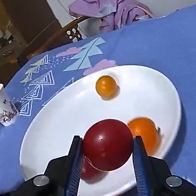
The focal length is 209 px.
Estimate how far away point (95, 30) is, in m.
1.383
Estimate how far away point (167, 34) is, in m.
0.462
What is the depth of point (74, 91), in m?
0.400
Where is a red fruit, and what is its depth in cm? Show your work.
Location: (107, 145)
Opposite edges: (87, 159), (130, 130)
Span in pixels = √((130 − 87)² + (159 − 130)²) = 52 px
True span ≈ 3.1 cm
Distance from the camera = focal length × true span ÷ span in pixels = 209 × 3.1 ÷ 52 = 12.5 cm
